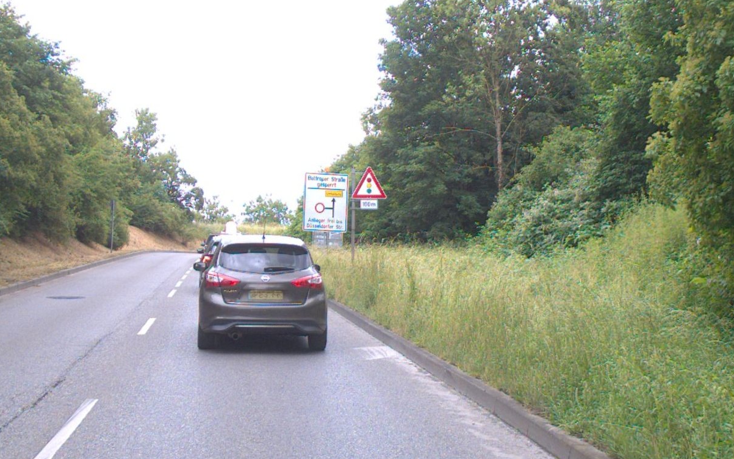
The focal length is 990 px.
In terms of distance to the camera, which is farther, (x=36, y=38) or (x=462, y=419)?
(x=36, y=38)

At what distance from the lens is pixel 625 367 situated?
7.24 m

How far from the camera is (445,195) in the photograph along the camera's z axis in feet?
143

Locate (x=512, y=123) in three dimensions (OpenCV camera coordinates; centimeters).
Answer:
(687, -474, 4658)

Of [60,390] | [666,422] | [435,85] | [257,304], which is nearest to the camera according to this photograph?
[666,422]

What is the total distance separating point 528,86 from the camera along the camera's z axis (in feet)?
144

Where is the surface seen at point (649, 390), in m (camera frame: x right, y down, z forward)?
(1.84, 1.00, 6.46)

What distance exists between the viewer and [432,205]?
4256 cm

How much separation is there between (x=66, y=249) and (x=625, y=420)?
38.8 metres

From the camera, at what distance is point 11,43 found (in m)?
35.8

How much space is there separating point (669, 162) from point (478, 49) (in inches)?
1428

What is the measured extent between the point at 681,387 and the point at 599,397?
113cm

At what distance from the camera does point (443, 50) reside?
160 ft

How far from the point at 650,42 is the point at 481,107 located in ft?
63.9

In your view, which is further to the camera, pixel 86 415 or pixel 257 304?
pixel 257 304

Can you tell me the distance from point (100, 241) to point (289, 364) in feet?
145

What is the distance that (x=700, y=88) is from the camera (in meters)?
8.39

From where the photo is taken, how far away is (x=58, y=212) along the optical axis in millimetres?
42390

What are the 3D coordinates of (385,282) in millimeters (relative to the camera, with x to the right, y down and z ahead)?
(331, 886, 17233)

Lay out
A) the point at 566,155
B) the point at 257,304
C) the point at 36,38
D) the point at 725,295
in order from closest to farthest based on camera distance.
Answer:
the point at 725,295 < the point at 257,304 < the point at 566,155 < the point at 36,38

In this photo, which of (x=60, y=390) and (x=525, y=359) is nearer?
(x=525, y=359)

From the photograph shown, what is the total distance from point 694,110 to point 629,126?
19971 mm

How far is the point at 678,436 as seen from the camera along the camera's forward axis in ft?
20.1
